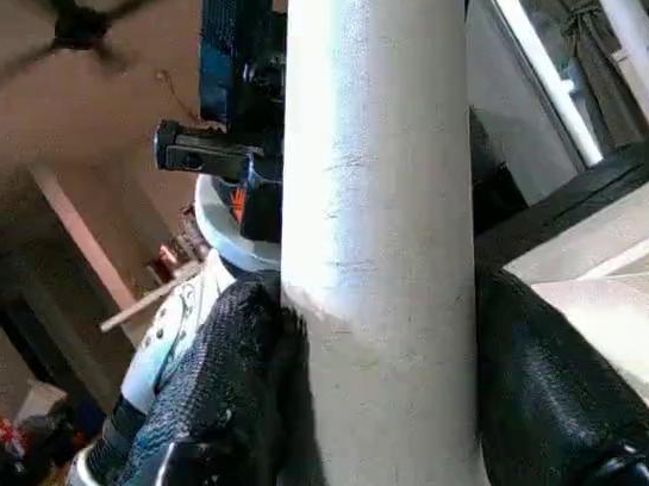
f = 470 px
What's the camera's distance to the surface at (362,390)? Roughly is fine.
It's 0.08 metres away.
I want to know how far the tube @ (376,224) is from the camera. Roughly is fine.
Its depth is about 0.09 metres.
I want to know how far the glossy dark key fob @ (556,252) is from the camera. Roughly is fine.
I can't tell, because I don't see any glossy dark key fob.
